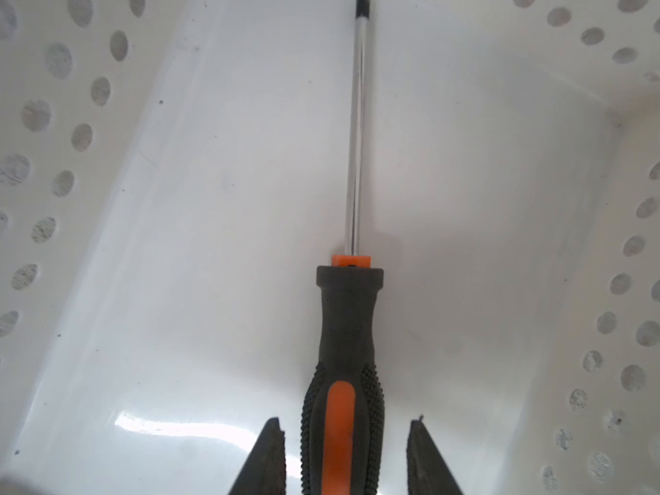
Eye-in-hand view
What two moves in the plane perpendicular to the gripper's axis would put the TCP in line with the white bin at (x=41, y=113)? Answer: The gripper should go 10 cm left and 8 cm up.
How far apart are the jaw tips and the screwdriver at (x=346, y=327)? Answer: The gap is 3 cm.
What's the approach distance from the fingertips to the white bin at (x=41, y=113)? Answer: I'd say 3 cm.
